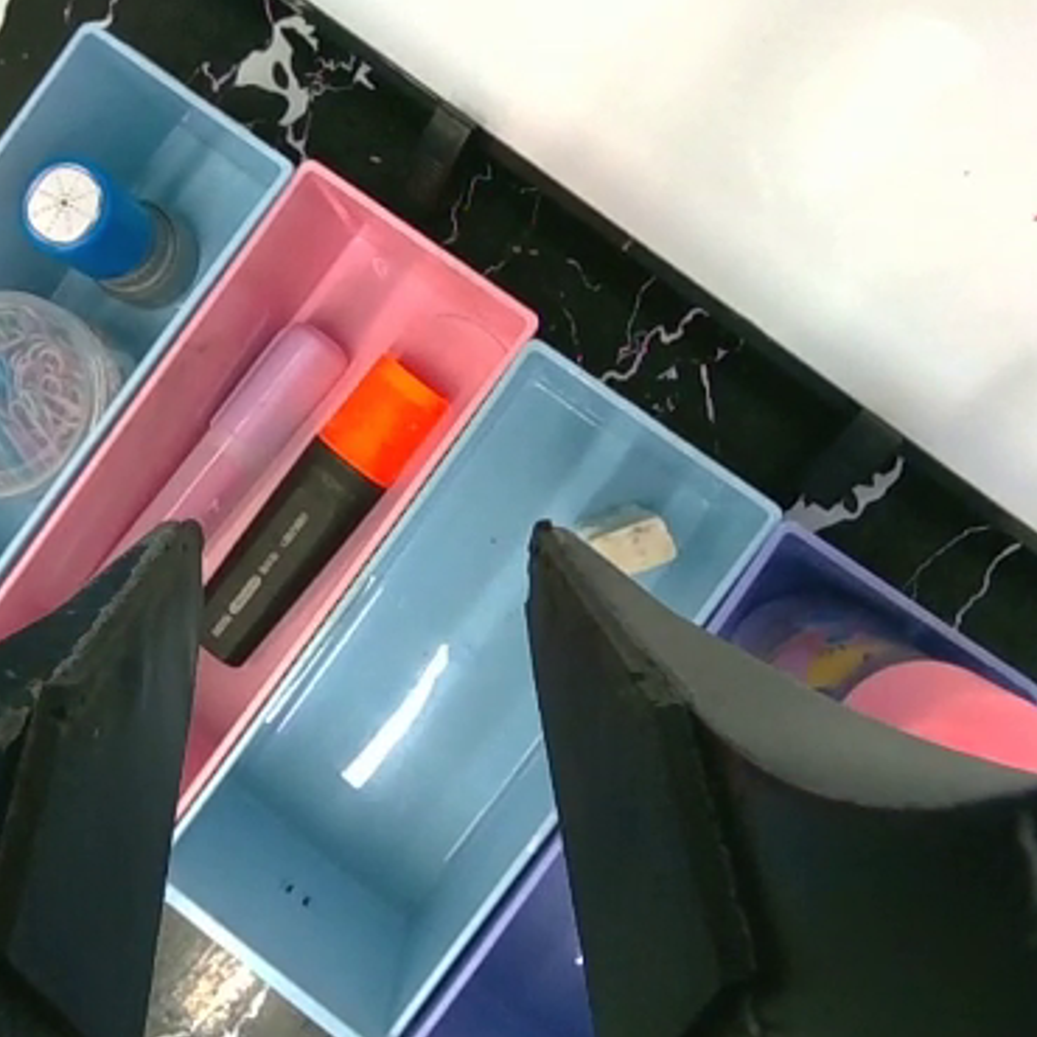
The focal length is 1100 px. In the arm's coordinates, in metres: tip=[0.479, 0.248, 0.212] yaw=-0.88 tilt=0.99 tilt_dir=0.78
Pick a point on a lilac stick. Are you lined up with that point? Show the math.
Lilac stick: at (264, 404)
Where the gripper would land if it went straight down: (443, 545)
Gap right in the image ~ -0.052 m
Gap up in the image ~ 0.042 m
Image right, in the arm's axes = (cos(yaw), sin(yaw)) = (cos(-0.88), sin(-0.88)) = (0.637, -0.771)
Image up, in the arm's axes = (-sin(yaw), cos(yaw)) = (0.771, 0.637)
Move = gap right * image right + gap up * image up = -0.052 * (0.637, -0.771) + 0.042 * (0.771, 0.637) = (-0.001, 0.067) m
New position = tip + move = (0.479, 0.248) + (-0.001, 0.067) = (0.478, 0.315) m
Distance to move = sqrt((-0.001)**2 + 0.067**2) = 0.067 m
Lined up (within 0.02 m)? 0.067 >= 0.02, so no
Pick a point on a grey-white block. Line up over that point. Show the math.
Grey-white block: at (626, 539)
Where the gripper would land if it went straight down: (443, 545)
Gap right in the image ~ 0.050 m
Gap up in the image ~ 0.002 m
Image right, in the arm's axes = (cos(yaw), sin(yaw)) = (cos(-0.88), sin(-0.88)) = (0.637, -0.771)
Image up, in the arm's axes = (-sin(yaw), cos(yaw)) = (0.771, 0.637)
Move = gap right * image right + gap up * image up = 0.050 * (0.637, -0.771) + 0.002 * (0.771, 0.637) = (0.033, -0.037) m
New position = tip + move = (0.479, 0.248) + (0.033, -0.037) = (0.512, 0.211) m
Distance to move = sqrt(0.033**2 + (-0.037)**2) = 0.050 m
Lined up to begin with (within 0.02 m)? 0.050 >= 0.02, so no
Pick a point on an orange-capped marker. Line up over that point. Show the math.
Orange-capped marker: at (332, 489)
Where the gripper would land if it went straight down: (443, 545)
Gap right in the image ~ -0.032 m
Gap up in the image ~ 0.016 m
Image right, in the arm's axes = (cos(yaw), sin(yaw)) = (cos(-0.88), sin(-0.88)) = (0.637, -0.771)
Image up, in the arm's axes = (-sin(yaw), cos(yaw)) = (0.771, 0.637)
Move = gap right * image right + gap up * image up = -0.032 * (0.637, -0.771) + 0.016 * (0.771, 0.637) = (-0.008, 0.035) m
New position = tip + move = (0.479, 0.248) + (-0.008, 0.035) = (0.471, 0.283) m
Distance to move = sqrt((-0.008)**2 + 0.035**2) = 0.036 m
Lined up to begin with (within 0.02 m)? 0.036 >= 0.02, so no
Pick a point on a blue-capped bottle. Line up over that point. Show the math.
Blue-capped bottle: at (93, 225)
Where the gripper would land if it went straight down: (443, 545)
Gap right in the image ~ -0.089 m
Gap up in the image ~ 0.085 m
Image right, in the arm's axes = (cos(yaw), sin(yaw)) = (cos(-0.88), sin(-0.88)) = (0.637, -0.771)
Image up, in the arm's axes = (-sin(yaw), cos(yaw)) = (0.771, 0.637)
Move = gap right * image right + gap up * image up = -0.089 * (0.637, -0.771) + 0.085 * (0.771, 0.637) = (0.009, 0.123) m
New position = tip + move = (0.479, 0.248) + (0.009, 0.123) = (0.488, 0.371) m
Distance to move = sqrt(0.009**2 + 0.123**2) = 0.123 m
Lined up to begin with (within 0.02 m)? 0.123 >= 0.02, so no
